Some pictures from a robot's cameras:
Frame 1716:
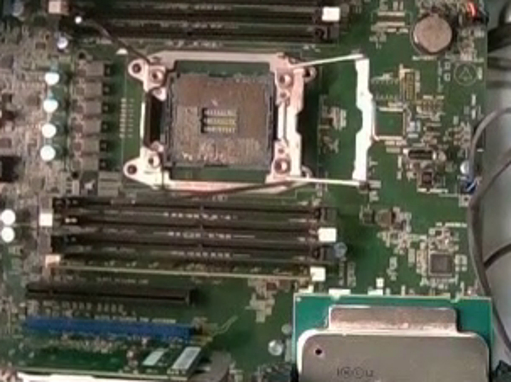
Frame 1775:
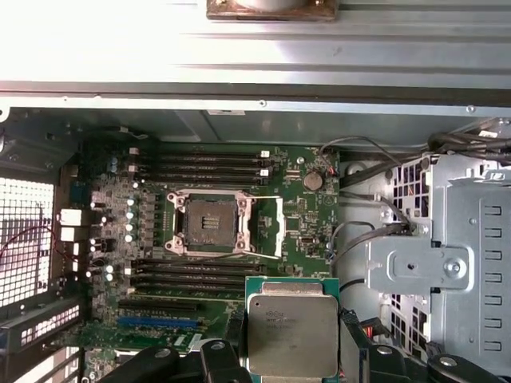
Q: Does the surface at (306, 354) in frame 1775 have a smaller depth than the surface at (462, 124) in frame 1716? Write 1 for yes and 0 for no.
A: 1
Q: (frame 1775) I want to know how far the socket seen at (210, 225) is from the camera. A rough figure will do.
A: 359 millimeters
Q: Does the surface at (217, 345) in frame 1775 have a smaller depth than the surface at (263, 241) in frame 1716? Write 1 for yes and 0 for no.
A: 1
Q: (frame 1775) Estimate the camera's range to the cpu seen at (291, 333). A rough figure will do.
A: 149 millimeters
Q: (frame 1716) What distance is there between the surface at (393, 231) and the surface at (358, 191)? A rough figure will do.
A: 29 millimeters
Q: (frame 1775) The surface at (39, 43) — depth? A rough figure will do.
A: 402 millimeters
